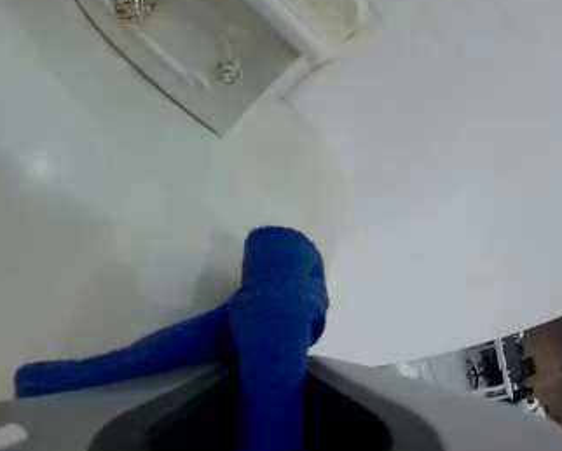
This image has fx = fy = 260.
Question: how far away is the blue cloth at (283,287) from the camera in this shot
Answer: ~0.098 m.

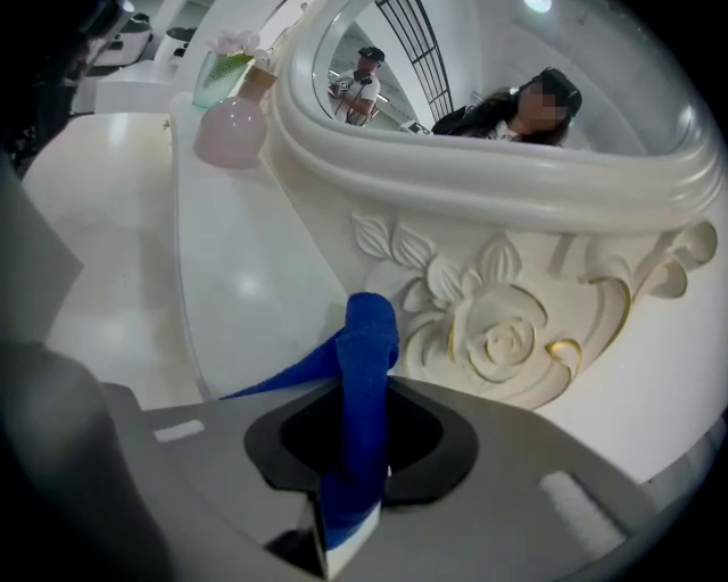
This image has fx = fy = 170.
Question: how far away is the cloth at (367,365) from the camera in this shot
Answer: ~0.086 m.

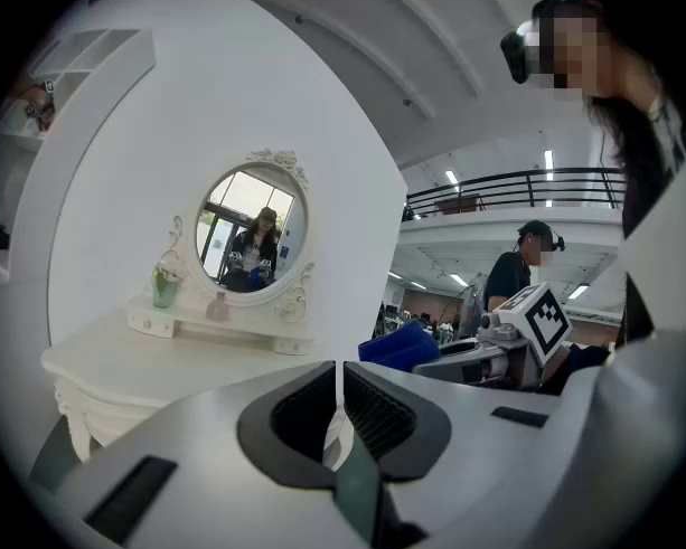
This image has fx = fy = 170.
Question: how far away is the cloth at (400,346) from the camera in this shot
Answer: ~0.178 m.

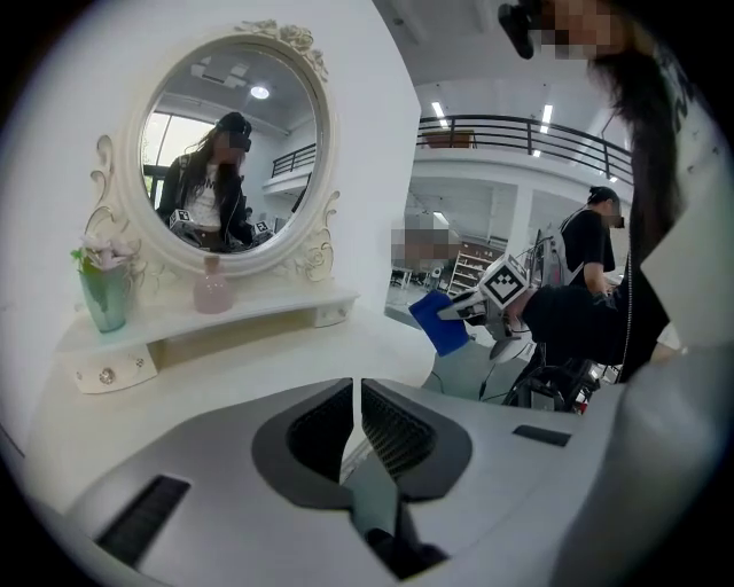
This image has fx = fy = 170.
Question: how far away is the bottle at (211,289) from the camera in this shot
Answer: ~0.265 m.

